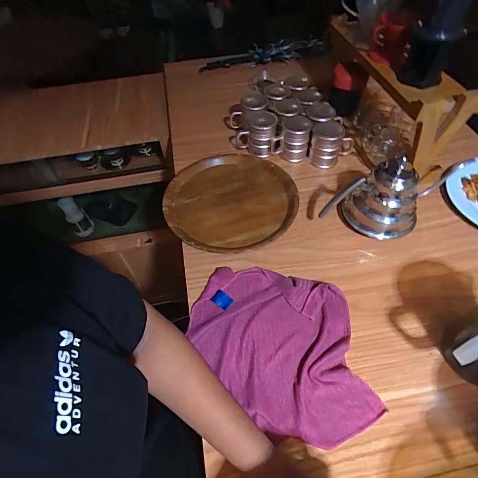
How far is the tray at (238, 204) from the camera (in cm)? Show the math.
Endpoints: (161, 203), (299, 203)
Real size ≈ 30.8 cm
Apparent size = 299 − 161 = 138 px
Focal length ≈ 310 px
Depth = focal length × real size / apparent size = 310 × 30.8 / 138 = 69.2 cm
